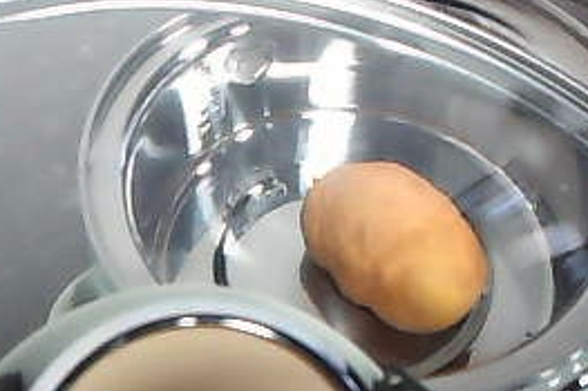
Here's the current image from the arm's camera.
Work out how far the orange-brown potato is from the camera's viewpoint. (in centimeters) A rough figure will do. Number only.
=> 44
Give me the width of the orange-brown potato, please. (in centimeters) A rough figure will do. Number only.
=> 6
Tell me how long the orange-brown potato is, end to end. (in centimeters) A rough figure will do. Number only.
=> 9
